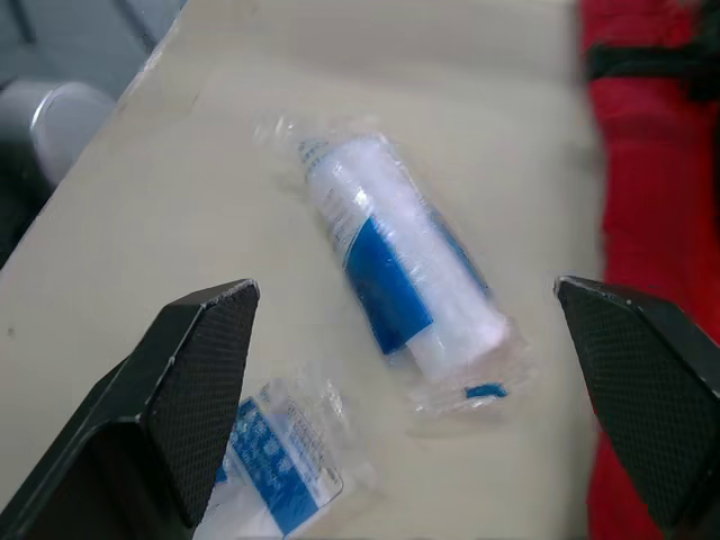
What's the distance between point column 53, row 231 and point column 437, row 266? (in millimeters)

Roughly 138 mm in a straight line.

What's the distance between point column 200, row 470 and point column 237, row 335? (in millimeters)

Roughly 27 mm in a straight line.

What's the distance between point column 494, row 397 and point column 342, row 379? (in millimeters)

Roughly 51 mm in a straight line.

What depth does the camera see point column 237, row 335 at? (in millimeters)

I'd estimate 89 mm.

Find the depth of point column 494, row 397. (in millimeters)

Depth: 145 mm.

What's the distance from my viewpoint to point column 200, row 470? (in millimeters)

Maybe 69 mm.

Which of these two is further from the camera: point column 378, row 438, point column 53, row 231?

It's point column 53, row 231.

